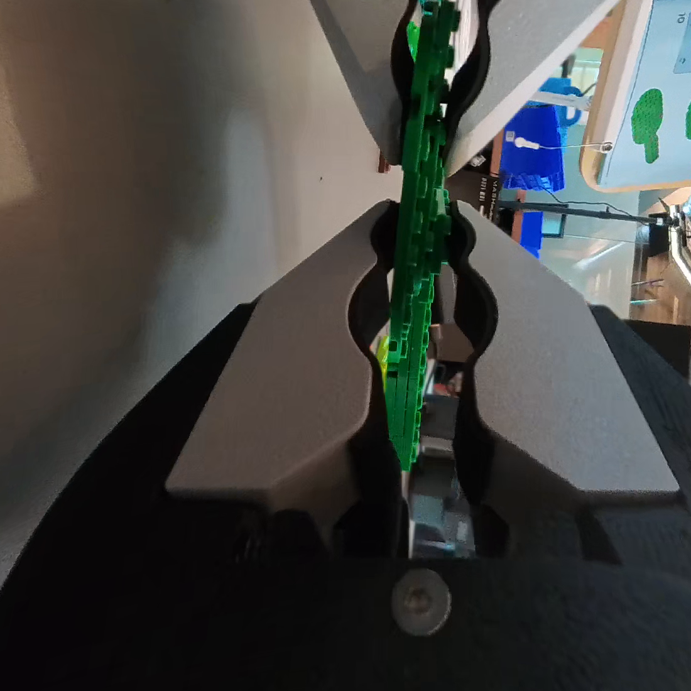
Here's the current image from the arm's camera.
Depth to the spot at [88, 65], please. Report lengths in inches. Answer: That's 3.1 inches.
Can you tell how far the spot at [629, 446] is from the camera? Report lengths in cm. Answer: The camera is 6.7 centimetres from the spot at [629, 446].
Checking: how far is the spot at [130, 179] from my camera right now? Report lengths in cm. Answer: Its depth is about 9.4 centimetres.
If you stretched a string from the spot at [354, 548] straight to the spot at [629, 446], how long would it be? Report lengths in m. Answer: Best guess: 0.044 metres.
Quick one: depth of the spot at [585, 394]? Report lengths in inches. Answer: The camera is 2.9 inches from the spot at [585, 394].
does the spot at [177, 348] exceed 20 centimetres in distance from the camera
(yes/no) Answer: No
